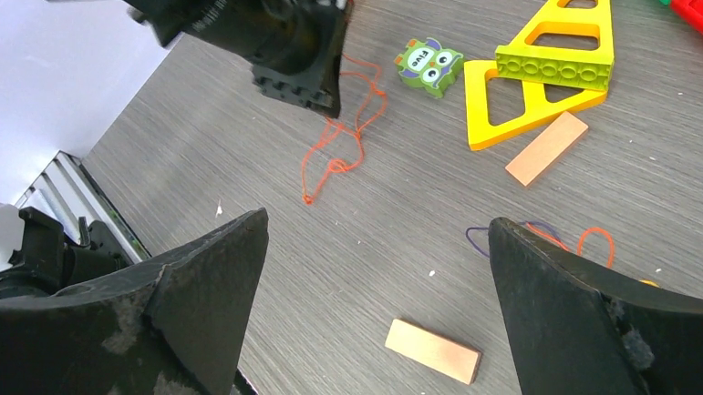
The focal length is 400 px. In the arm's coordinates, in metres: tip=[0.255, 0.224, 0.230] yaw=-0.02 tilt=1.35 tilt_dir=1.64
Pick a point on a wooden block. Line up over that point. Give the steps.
Wooden block: pixel (431, 349)
Going straight down, the gripper lands at: (478, 303)
Offset right in the picture: about -0.038 m
Offset up in the picture: about -0.036 m
Picture right, in the arm's axes = (cos(yaw), sin(yaw)) = (cos(-0.02), sin(-0.02)) = (1.000, -0.020)
Picture up, in the arm's axes = (-sin(yaw), cos(yaw)) = (0.020, 1.000)
Move = offset right * picture right + offset up * picture up = -0.038 * (1.000, -0.020) + (-0.036) * (0.020, 1.000) = (-0.039, -0.035) m
Target = tip + move = (0.255, 0.224) + (-0.039, -0.035) = (0.216, 0.189) m
Distance to move = sqrt((-0.039)^2 + (-0.035)^2) = 0.052 m
Lined up before the move (within 0.02 m)? 0.052 >= 0.02, so no
